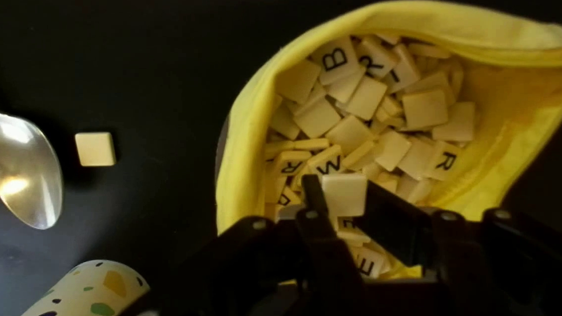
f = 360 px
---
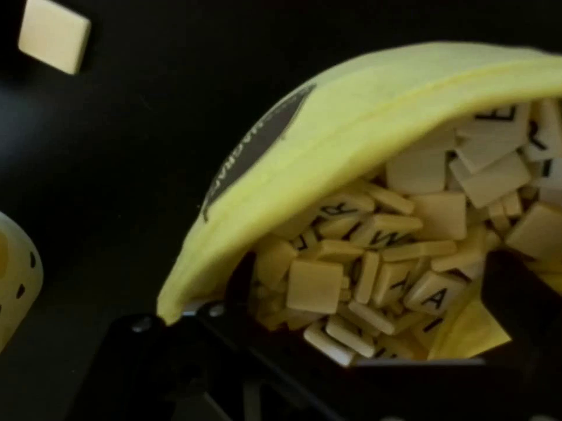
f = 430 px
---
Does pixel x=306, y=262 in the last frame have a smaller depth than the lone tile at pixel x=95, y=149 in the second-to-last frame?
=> yes
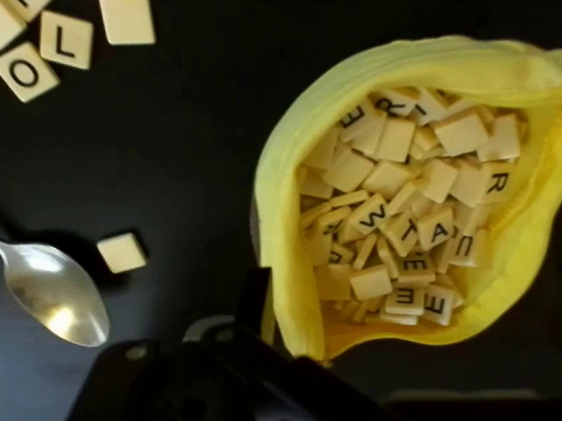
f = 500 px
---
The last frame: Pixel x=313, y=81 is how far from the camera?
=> 0.222 m
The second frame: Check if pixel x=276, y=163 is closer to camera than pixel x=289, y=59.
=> yes
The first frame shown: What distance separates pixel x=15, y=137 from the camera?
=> 0.188 m
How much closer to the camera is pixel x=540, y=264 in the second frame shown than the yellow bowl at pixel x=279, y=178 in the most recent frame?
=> 0.043 m
